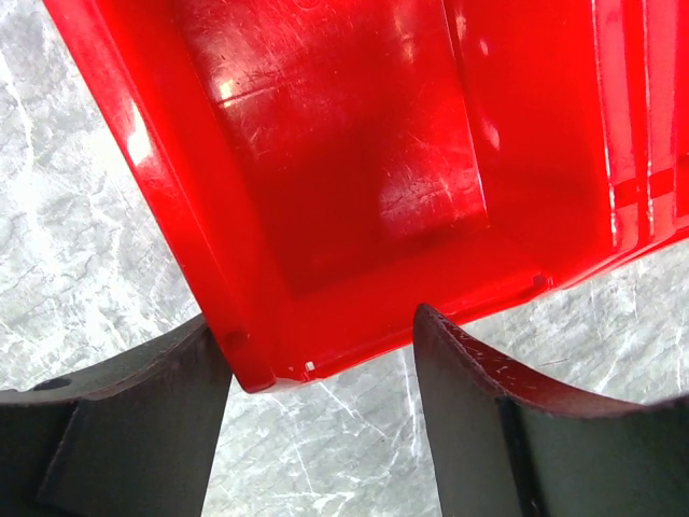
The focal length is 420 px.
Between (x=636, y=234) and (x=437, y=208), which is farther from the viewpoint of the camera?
(x=437, y=208)

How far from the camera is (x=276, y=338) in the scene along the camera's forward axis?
0.142m

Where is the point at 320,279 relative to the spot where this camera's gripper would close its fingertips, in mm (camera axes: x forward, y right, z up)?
(38, -4, 10)

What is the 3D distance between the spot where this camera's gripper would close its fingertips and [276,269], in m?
0.042

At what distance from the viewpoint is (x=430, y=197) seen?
185mm

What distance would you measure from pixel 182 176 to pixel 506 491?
9.7cm

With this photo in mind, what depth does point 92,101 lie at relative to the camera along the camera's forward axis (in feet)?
0.509

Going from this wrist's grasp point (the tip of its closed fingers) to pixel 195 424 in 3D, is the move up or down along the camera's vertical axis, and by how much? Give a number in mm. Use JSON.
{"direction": "down", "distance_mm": 24}

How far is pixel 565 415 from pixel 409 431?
20.2 cm

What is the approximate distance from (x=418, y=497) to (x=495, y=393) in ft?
0.716

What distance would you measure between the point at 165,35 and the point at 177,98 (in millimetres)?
29

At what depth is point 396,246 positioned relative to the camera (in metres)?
0.188

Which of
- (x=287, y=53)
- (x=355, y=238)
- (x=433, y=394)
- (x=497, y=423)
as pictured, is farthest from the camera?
(x=355, y=238)

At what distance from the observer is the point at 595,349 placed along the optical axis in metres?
0.235

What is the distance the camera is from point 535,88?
0.454ft

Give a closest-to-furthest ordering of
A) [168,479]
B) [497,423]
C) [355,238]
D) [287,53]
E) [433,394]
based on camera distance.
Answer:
[497,423] → [168,479] → [433,394] → [287,53] → [355,238]

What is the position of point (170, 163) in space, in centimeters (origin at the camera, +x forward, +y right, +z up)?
(10.4, -4.3, 2.4)

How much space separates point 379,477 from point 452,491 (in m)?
0.164

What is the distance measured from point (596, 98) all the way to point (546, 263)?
6.1 cm

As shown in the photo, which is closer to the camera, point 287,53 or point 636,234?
point 636,234

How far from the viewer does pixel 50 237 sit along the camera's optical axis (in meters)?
0.169

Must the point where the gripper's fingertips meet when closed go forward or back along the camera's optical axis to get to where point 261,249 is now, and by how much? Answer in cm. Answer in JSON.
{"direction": "forward", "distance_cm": 1.8}

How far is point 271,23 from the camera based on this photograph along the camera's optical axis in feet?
0.505

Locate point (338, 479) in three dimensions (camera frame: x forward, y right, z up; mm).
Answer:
(239, -3, -125)

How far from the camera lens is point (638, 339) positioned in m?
0.237

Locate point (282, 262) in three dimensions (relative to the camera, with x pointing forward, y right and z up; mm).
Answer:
(183, -26, 0)

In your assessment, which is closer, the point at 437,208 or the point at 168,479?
the point at 168,479
